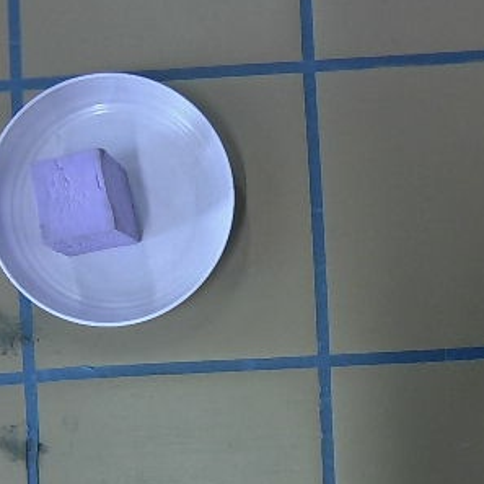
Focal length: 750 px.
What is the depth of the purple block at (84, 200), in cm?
55.7
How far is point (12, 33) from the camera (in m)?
0.621
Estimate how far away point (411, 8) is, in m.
0.610
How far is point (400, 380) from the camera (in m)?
0.607
